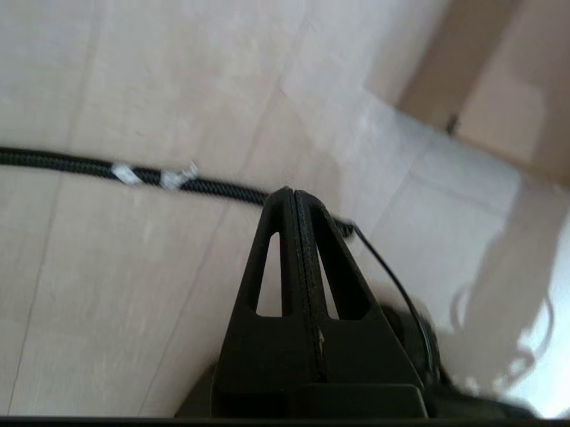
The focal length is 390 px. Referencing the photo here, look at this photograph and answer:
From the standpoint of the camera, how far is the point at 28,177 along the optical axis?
0.43 meters

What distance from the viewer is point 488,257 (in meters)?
0.56

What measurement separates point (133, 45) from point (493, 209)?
1.583 feet

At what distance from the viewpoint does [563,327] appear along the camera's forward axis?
631 millimetres

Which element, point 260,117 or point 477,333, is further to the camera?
point 477,333

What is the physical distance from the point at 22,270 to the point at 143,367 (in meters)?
0.23

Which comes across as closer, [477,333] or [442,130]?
[442,130]

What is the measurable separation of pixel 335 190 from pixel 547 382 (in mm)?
535

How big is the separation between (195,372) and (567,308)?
0.58 meters

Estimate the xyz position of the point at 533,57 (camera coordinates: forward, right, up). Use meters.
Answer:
(0.439, 0.271, 0.172)

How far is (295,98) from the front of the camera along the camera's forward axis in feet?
1.41

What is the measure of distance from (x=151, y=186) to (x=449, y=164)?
1.203 feet

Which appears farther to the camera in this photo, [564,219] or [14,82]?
[564,219]

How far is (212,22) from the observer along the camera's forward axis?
38.6 cm

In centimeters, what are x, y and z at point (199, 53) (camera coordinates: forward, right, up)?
(39.7, -9.1, 16.8)

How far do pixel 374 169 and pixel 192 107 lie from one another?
0.23 meters

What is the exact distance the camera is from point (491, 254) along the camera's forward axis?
21.85 inches

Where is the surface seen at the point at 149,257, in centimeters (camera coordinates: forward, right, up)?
(49.4, -17.9, -5.7)

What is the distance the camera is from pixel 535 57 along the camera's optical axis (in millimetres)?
440

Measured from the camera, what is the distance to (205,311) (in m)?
0.54

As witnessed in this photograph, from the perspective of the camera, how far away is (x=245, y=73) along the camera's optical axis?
1.353 feet
